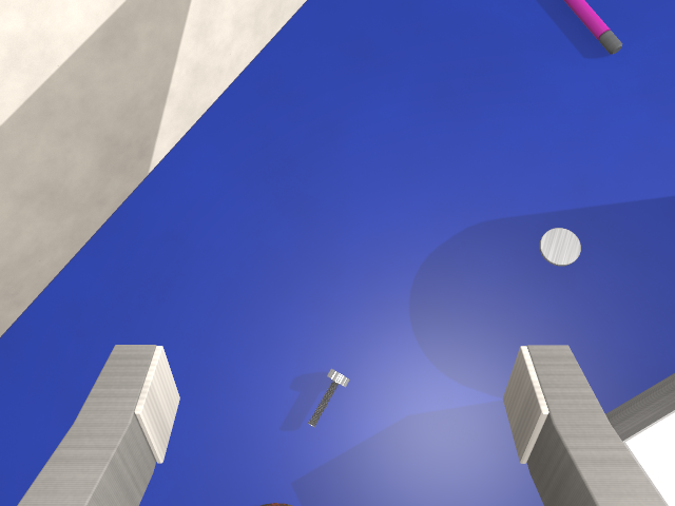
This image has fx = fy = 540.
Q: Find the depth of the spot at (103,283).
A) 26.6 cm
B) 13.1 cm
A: A) 26.6 cm
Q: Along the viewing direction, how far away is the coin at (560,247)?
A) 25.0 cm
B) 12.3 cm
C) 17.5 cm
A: A) 25.0 cm
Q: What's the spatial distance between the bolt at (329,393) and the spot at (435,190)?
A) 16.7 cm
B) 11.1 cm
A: B) 11.1 cm
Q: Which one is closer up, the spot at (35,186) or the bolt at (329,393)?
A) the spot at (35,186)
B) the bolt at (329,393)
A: B) the bolt at (329,393)
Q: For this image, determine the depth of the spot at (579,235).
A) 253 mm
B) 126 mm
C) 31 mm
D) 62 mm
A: A) 253 mm
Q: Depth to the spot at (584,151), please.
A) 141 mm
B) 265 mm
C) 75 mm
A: B) 265 mm
